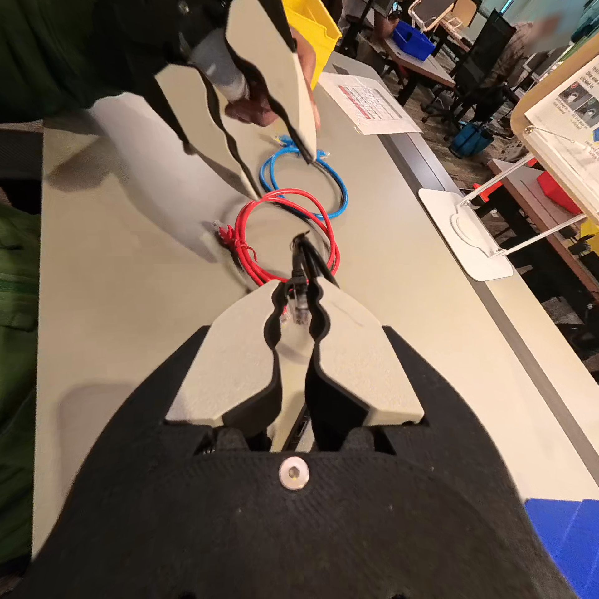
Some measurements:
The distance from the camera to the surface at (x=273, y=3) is 14.0 cm.
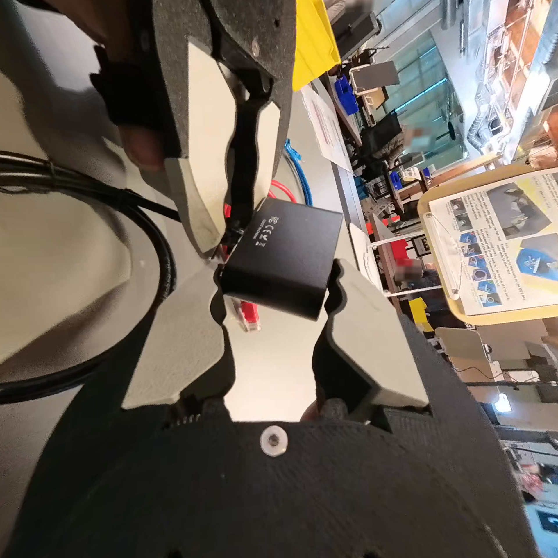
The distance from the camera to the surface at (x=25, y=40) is 14.0 cm.
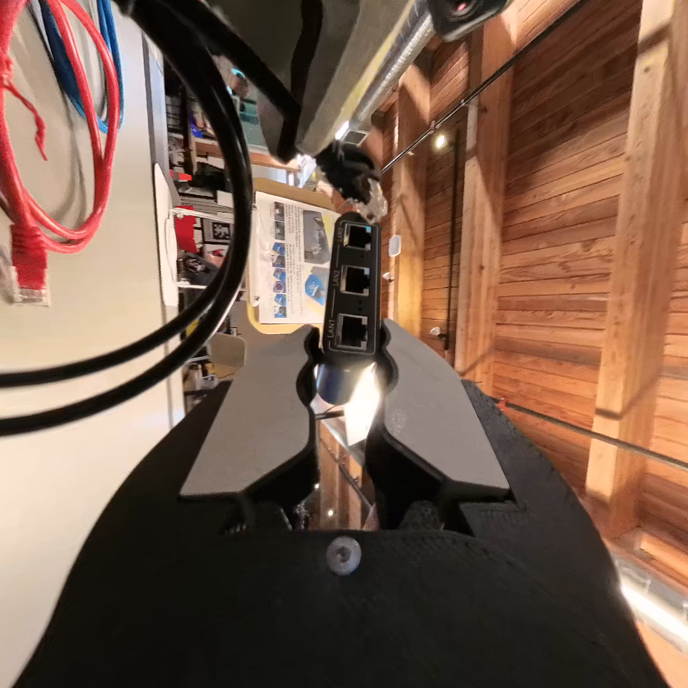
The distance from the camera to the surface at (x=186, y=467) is 6.9 cm.
